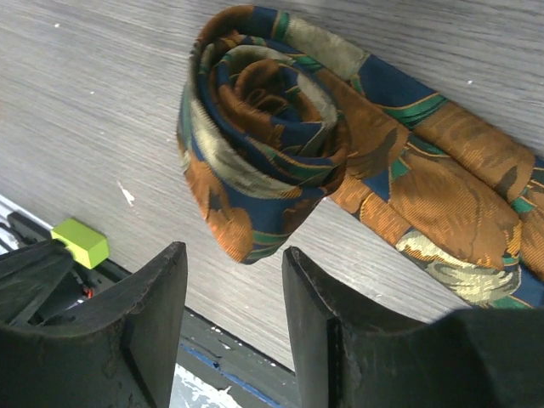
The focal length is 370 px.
- Which object, point (166,163) or point (531,238), has more distance to the camera?
= point (166,163)
- What's the depth to point (543,85)? Measure in centimetres.
= 13.8
- Estimate, in the real 3D scene, the distance from point (538,206) to point (166,163). Measure in centimetres.
= 20.3
- Where along the depth axis is point (365,154), counting from the camera? Measure in centimetres.
= 16.9
